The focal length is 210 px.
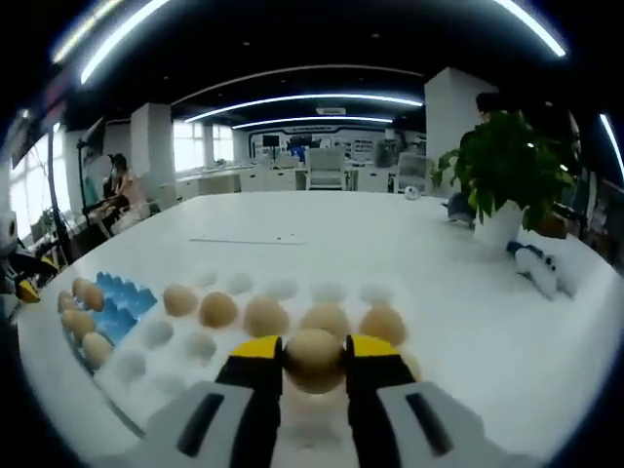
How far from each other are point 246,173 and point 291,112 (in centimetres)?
435.3

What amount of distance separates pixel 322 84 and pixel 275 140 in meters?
2.23

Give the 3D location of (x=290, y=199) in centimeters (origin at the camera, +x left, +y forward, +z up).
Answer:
(10.0, 82.3, 16.8)

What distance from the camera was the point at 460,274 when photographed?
0.28 metres

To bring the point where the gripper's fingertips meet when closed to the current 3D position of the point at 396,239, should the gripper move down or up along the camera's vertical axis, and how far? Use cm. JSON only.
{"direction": "up", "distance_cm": 5.8}

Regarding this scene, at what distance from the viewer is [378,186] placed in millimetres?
2400

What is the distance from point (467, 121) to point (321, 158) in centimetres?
219.2

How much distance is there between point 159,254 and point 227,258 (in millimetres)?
195

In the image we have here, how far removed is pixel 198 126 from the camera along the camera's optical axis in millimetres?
4785

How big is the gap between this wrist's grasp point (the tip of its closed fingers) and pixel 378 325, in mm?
49

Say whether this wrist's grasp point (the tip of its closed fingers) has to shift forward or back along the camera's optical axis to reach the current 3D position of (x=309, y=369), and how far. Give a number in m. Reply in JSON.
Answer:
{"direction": "back", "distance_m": 0.040}

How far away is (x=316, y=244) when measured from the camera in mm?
410

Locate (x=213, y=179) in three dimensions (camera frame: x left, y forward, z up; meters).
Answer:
(1.717, 3.059, 1.027)

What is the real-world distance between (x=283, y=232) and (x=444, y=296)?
362 mm

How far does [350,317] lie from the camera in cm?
17.7

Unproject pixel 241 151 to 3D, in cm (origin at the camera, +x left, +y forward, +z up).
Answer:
(248.2, 617.3, 301.7)

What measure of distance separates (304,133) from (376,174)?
4548 mm

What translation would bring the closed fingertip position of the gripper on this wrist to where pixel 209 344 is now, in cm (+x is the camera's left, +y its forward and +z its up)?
(10.4, 1.8, -3.6)

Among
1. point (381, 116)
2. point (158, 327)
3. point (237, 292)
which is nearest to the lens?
point (158, 327)

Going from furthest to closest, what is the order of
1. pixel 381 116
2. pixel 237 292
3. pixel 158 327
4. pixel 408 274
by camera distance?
pixel 381 116 > pixel 408 274 > pixel 237 292 > pixel 158 327

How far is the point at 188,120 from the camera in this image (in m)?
4.26

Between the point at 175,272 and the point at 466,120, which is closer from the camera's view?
the point at 175,272

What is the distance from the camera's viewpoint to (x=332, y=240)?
42.9 cm

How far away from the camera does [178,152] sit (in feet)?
13.80

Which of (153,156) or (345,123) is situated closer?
(153,156)

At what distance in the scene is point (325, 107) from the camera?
5.27 m

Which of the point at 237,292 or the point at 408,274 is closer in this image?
the point at 237,292
